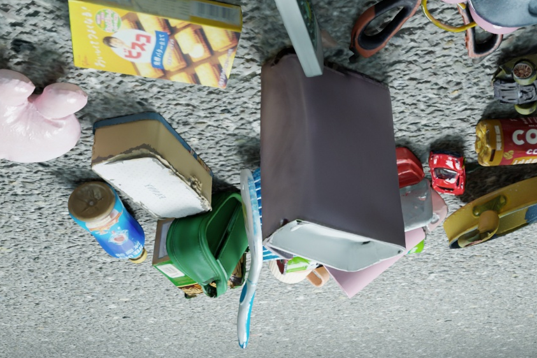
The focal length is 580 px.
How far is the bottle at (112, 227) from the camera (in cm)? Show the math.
Edge pixels: (76, 187), (146, 258)
True size parallel to the image plane ≈ 14.8 cm
Apparent size = √((146 − 76)² + (258 − 187)²) = 100 px
Distance = focal length × true size / apparent size = 580 × 14.8 / 100 = 85.8 cm
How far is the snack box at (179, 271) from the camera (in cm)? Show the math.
Edge pixels: (153, 244), (244, 282)
True size parallel to the image plane ≈ 15.1 cm
Apparent size = √((244 − 153)² + (282 − 244)²) = 99 px
Distance = focal length × true size / apparent size = 580 × 15.1 / 99 = 88.5 cm
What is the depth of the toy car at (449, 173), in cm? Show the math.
Edge pixels: (448, 152), (448, 194)
True size parallel to the image plane ≈ 5.8 cm
Apparent size = 194 − 152 = 42 px
Distance = focal length × true size / apparent size = 580 × 5.8 / 42 = 80.1 cm
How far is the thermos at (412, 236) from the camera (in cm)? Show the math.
Edge pixels: (337, 283), (445, 202)
True size parallel to the image plane ≈ 19.9 cm
Apparent size = √((445 − 337)² + (283 − 202)²) = 135 px
Distance = focal length × true size / apparent size = 580 × 19.9 / 135 = 85.5 cm
